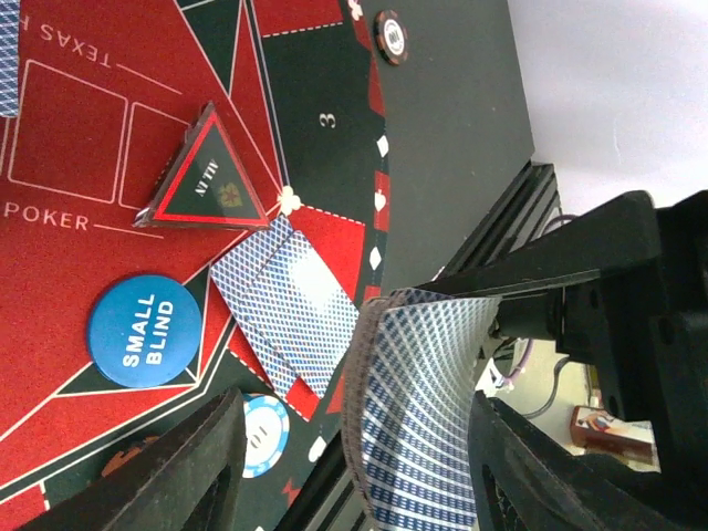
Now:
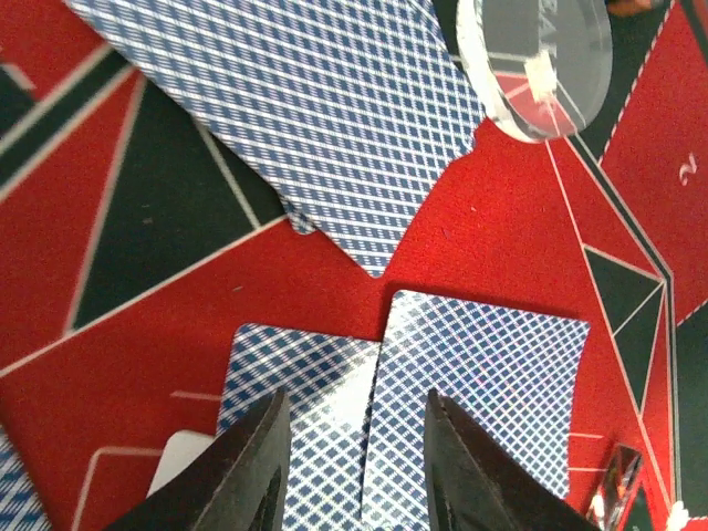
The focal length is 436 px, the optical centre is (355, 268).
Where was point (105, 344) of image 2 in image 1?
out of view
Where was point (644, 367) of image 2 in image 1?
[227, 55]
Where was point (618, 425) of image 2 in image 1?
[202, 92]
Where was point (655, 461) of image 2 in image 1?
[254, 141]
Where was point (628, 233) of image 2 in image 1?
out of view
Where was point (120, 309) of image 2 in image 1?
out of view
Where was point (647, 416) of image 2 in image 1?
[238, 99]
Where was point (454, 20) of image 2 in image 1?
out of view
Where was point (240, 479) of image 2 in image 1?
on the gripper
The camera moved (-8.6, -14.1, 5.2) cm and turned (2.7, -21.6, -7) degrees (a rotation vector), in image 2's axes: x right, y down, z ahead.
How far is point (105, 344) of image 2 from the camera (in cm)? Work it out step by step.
Match in image 1: out of view, so can't triangulate
Estimated depth ≈ 8.5 cm
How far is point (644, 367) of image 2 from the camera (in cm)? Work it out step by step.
Match in image 1: (227, 55)
Lens distortion: small
Without the rotation = (227, 55) rotated by (-2.7, 21.6, 7) degrees = (420, 82)
Parallax in y = 82 - 367 = -285 px
Pixels from centre = 82 - 268 = -186 px
Depth = (focal length * move down - pixels from centre * move ahead) / parallax = (436 * (-14.1) - (-186) * 5.2) / (-285) = (-6147.6 - (-967.2)) / (-285) = -5180.4 / (-285) = 18.2 cm
